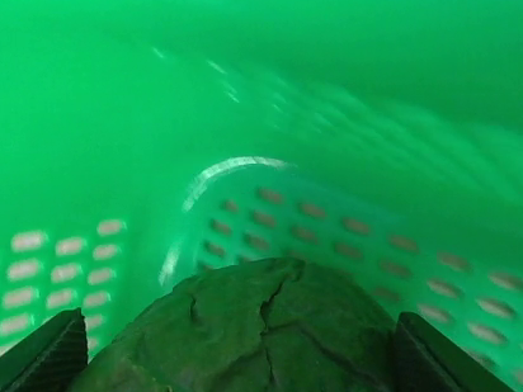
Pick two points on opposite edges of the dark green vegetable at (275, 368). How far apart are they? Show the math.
Actual size ≈ 5.2 cm
Endpoints: (88, 368), (390, 368)
Size in pixels = 390 - 88 = 302 px
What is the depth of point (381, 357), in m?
0.089
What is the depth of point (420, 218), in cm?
11.5
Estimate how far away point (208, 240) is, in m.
0.138
